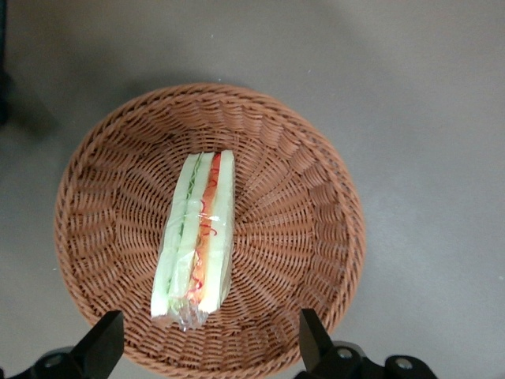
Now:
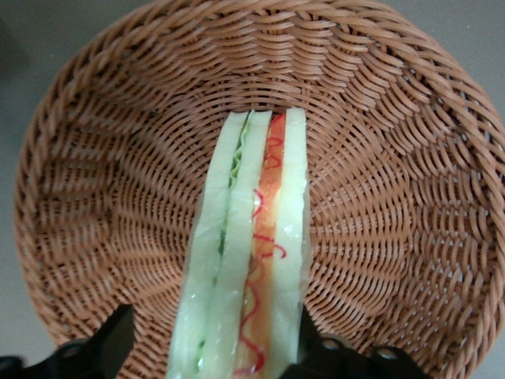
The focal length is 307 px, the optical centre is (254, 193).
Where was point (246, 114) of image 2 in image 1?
[198, 155]
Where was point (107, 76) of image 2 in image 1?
[113, 137]
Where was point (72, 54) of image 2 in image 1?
[87, 120]
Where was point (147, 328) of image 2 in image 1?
[141, 303]
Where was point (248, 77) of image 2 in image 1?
[200, 131]
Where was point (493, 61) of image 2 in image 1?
[351, 115]
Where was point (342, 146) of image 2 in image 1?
[261, 171]
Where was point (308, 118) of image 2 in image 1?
[238, 155]
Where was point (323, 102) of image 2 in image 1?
[247, 144]
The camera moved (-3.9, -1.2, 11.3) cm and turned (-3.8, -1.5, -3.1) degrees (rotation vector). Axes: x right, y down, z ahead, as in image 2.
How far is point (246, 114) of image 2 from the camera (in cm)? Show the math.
Match in image 1: (198, 155)
Lens distortion: small
Corrected for the turn = (198, 155) rotated by (3.8, 1.5, 3.1) degrees = (208, 132)
Parallax in x = 208 - 246 = -38 px
Pixels from centre = 208 - 254 = -46 px
Depth = (focal length · move right - pixels from centre · move ahead) / parallax = (307 · (-3.9) - (-46) · 11.3) / (-38) = (-1197.3 - (-519.8)) / (-38) = -677.5 / (-38) = 17.8 cm
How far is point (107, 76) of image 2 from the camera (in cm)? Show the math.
Match in image 1: (113, 137)
Lens distortion: small
Corrected for the turn = (113, 137) rotated by (3.8, 1.5, 3.1) degrees = (124, 109)
Parallax in y = 109 - 76 = 33 px
Pixels from centre = 109 - 193 = -84 px
Depth = (focal length · move down - pixels from centre · move ahead) / parallax = (307 · (-1.2) - (-84) · 11.3) / 33 = (-368.4 - (-949.2)) / 33 = 580.8 / 33 = 17.6 cm
